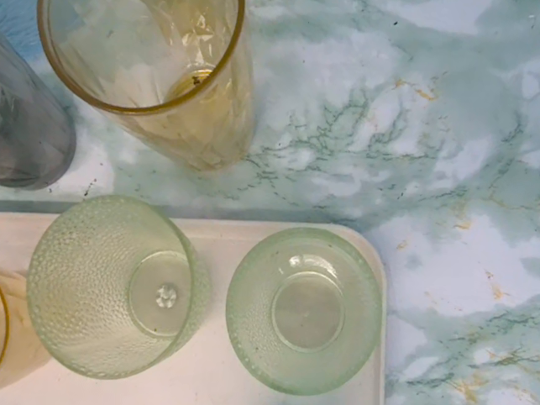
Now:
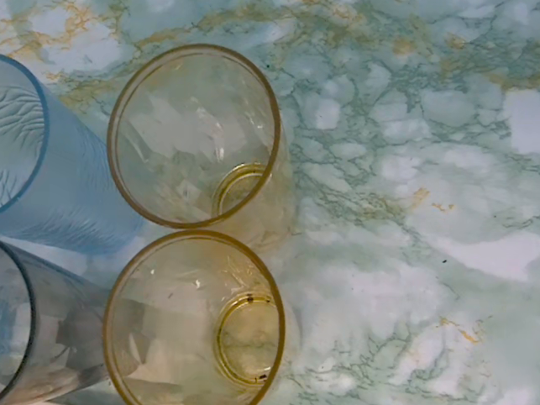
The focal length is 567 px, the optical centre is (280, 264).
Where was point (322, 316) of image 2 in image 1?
[274, 93]
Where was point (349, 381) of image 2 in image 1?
[308, 154]
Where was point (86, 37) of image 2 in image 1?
out of view
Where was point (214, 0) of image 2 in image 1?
out of view
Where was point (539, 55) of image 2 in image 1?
out of view
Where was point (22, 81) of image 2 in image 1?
out of view
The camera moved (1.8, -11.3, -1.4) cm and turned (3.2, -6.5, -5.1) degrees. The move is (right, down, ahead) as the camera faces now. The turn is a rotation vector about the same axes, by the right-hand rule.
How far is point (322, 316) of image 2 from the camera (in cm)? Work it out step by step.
In image 1: (274, 93)
Lens distortion: small, but non-square pixels can throw off triangulation
Depth ~ 37.8 cm
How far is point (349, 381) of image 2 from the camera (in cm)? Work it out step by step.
In image 1: (308, 154)
Lens distortion: small, but non-square pixels can throw off triangulation
Depth ~ 36.8 cm
